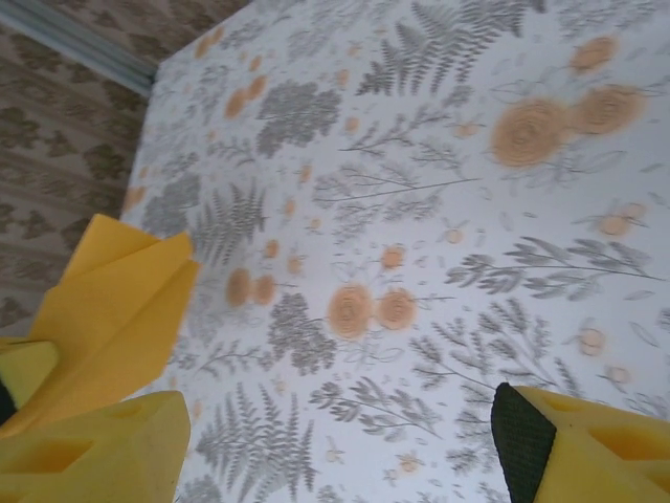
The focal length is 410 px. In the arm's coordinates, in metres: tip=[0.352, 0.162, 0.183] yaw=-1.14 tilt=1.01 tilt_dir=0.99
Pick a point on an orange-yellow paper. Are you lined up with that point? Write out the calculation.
Orange-yellow paper: at (112, 313)
Going straight down, the gripper lands at: (548, 402)
Offset right in the picture ≈ -0.241 m
Offset up in the picture ≈ 0.063 m
Picture right, in the arm's axes = (cos(yaw), sin(yaw)) = (cos(-1.14), sin(-1.14)) = (0.418, -0.909)
Picture up, in the arm's axes = (-sin(yaw), cos(yaw)) = (0.909, 0.418)
Move = offset right × picture right + offset up × picture up = -0.241 × (0.418, -0.909) + 0.063 × (0.909, 0.418) = (-0.043, 0.245) m
Goal = tip + move = (0.352, 0.162) + (-0.043, 0.245) = (0.309, 0.407) m
Distance to move = √((-0.043)² + 0.245²) = 0.249 m
Lined up (within 0.02 m)? 0.249 ≥ 0.02, so no
